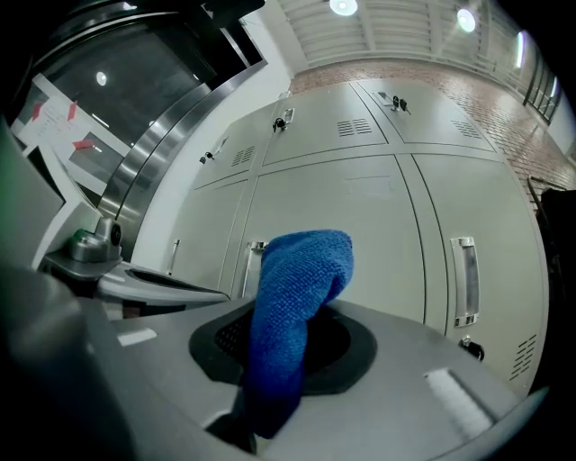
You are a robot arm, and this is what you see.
In the actual world, the cloth at [293, 305] is how far from the spot at pixel [302, 268]? (Unit: millimetres) Reply in plain English.
Answer: 19 mm or so.
Is the cloth at [293, 305] at less than 110 mm from the camera?
Answer: yes
So which is further, the spot at pixel [297, 247] or the spot at pixel [386, 246]? Reply in plain English.
Answer: Farther: the spot at pixel [386, 246]
How far from the camera would you say the spot at pixel [300, 258] is? (Unit: millimetres) Reply in plain English.
Answer: It's 72 mm away.
Determine whether the spot at pixel [224, 277] is positioned at a distance of less than 100 mm from the camera.
Answer: no
I'd like to know the distance between the spot at pixel [301, 196] and the spot at pixel [224, 277]. (Unit: millimetres) Reply in plain English.
Answer: 187 mm
